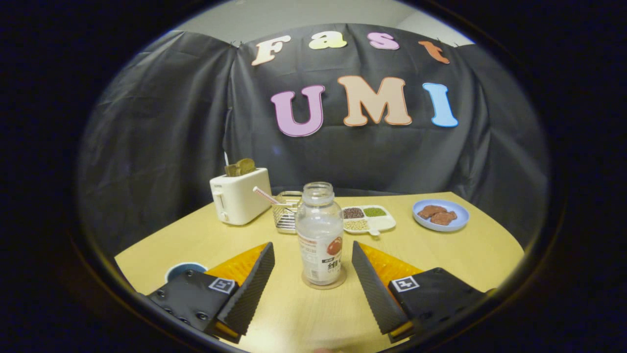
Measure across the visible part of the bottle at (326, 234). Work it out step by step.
Actual size ≈ 5.3 cm
Edges: (297, 234), (343, 234)
Apparent size = 343 - 297 = 46 px
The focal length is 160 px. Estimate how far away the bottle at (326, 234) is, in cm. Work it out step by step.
Depth = focal length · actual size / apparent size = 160 · 5.3 / 46 = 18.4 cm
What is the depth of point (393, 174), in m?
0.68
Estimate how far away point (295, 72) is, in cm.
67.9
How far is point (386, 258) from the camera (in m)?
0.10
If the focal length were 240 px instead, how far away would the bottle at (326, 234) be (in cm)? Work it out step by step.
Depth = focal length · actual size / apparent size = 240 · 5.3 / 46 = 27.7 cm
